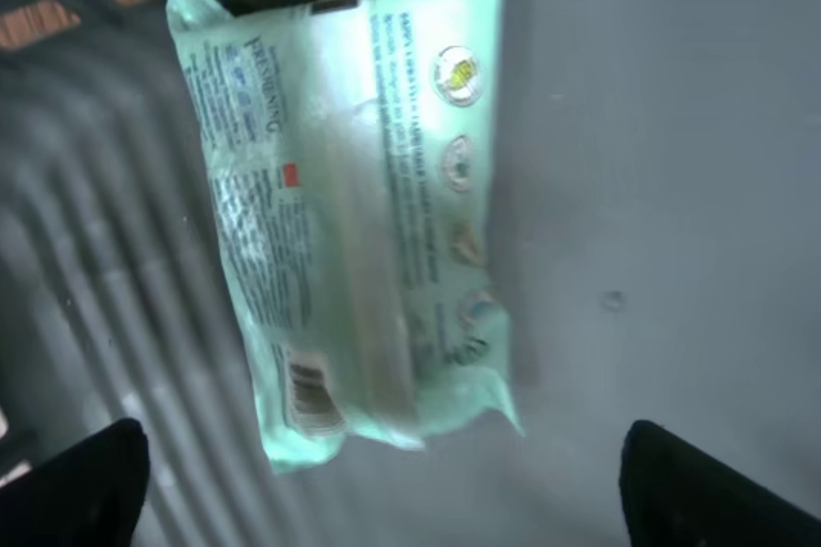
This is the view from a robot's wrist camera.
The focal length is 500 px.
Query: Does the TCP fall short of the packet at <343, 95> after 3 in along its heading? Answer yes or no.
Result: no
Query: what in-plane offset gets the end effector aligned with the packet at <343, 95> in the wrist cam view
Result: left by 0.3 in / up by 2.4 in
